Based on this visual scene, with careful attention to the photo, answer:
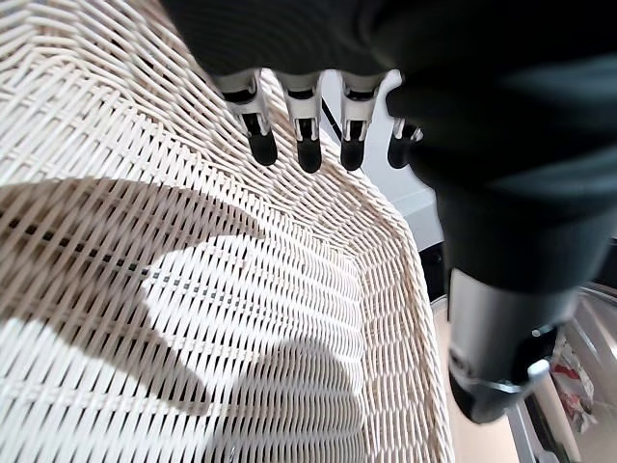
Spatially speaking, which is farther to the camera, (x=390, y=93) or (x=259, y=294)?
(x=259, y=294)

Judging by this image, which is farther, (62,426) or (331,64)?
(62,426)

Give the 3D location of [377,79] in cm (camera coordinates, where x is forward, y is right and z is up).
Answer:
(9.4, 1.9, 5.3)

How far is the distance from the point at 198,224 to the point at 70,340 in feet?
0.290

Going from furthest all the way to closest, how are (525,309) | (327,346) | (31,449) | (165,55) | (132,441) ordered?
(327,346)
(165,55)
(132,441)
(31,449)
(525,309)

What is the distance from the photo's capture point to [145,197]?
0.166m

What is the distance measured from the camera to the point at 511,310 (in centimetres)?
6.2

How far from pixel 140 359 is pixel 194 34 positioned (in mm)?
133

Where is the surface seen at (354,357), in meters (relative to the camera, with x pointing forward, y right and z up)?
(0.262, 0.034, -0.095)

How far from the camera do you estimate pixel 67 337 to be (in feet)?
0.397

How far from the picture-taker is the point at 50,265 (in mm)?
124

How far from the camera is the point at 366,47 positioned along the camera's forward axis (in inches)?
2.43

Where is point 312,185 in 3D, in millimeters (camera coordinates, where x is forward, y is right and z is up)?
(249, -2, 53)

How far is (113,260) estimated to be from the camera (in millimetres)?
143

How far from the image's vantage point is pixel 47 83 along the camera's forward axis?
144 mm

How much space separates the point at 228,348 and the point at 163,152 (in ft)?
0.409

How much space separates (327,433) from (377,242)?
17.4 cm

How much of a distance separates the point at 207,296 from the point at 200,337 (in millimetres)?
23

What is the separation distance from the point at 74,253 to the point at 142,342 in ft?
0.163

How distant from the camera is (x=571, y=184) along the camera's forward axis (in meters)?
0.047

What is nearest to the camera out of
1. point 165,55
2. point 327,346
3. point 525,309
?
point 525,309

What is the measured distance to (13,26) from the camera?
0.416 feet

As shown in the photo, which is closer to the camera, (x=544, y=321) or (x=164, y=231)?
(x=544, y=321)
